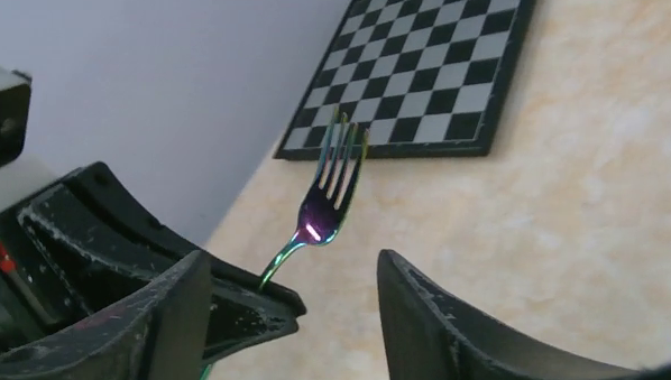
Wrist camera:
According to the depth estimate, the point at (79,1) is 58.1 centimetres from the camera.
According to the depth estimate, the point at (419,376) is 9.9 centimetres from the camera.
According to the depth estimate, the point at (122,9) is 61.3 centimetres from the camera.
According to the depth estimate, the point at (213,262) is 21.3 centimetres from the camera.
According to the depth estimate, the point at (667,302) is 33.7 centimetres from the camera.
